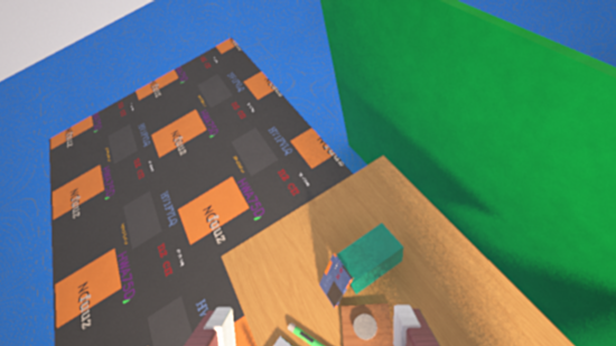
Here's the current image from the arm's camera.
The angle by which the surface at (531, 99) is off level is 90 deg.
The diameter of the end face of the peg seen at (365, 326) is 4 cm.
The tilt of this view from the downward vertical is 39 deg.
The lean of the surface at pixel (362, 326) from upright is 90 deg.
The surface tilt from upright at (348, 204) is 90 deg.
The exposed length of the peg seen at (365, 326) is 1 cm.
